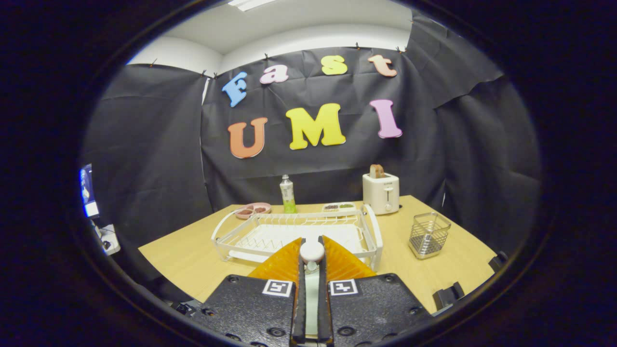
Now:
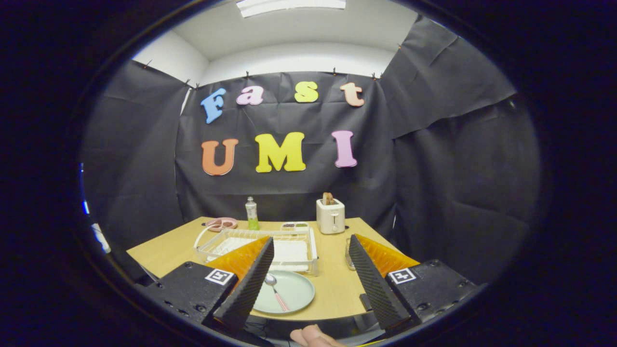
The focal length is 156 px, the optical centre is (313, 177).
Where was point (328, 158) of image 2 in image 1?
[370, 129]
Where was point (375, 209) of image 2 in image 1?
[425, 184]
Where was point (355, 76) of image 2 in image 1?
[379, 49]
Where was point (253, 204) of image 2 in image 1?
[289, 183]
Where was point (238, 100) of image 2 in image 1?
[262, 80]
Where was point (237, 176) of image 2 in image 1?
[270, 156]
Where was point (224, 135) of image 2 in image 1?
[252, 115]
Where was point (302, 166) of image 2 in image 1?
[342, 139]
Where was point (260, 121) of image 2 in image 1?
[289, 97]
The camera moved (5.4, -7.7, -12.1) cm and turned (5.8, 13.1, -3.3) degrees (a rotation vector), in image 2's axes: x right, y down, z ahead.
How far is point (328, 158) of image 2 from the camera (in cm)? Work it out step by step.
Match in image 1: (370, 129)
Lens distortion: too large to triangulate
Estimated depth ≈ 109.1 cm
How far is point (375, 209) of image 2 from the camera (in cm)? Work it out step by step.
Match in image 1: (425, 184)
Lens distortion: too large to triangulate
Estimated depth ≈ 107.9 cm
